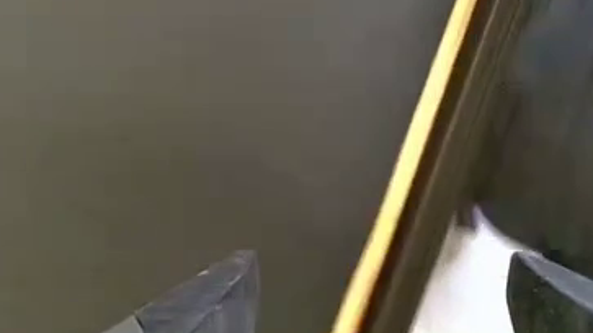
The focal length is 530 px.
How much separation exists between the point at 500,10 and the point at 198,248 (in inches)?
7.61

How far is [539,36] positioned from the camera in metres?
0.303

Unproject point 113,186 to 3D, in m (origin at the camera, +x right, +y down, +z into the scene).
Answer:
(-0.076, 0.009, 0.223)

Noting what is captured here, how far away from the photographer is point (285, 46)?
0.238m

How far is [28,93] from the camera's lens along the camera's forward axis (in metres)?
0.207

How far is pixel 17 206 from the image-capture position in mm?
212

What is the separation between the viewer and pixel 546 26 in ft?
0.992

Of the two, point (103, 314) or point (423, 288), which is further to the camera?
point (423, 288)

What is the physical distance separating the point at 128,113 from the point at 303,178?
83mm

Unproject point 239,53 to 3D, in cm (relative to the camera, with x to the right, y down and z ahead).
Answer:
(-2.4, -4.9, 23.2)

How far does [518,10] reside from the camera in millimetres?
273

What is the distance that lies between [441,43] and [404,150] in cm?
5.7

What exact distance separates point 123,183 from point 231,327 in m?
0.146

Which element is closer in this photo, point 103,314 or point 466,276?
point 103,314

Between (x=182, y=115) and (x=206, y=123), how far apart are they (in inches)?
0.43

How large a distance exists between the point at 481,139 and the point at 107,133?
185 mm

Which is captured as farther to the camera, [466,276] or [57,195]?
[466,276]

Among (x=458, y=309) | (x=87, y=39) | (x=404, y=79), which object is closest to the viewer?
(x=87, y=39)

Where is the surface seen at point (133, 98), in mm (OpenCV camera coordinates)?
(-67, -28, 220)

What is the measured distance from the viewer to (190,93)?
228mm

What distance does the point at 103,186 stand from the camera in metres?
0.222

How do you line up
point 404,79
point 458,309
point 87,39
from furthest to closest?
point 458,309 > point 404,79 > point 87,39

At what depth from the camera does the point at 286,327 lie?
0.260 metres
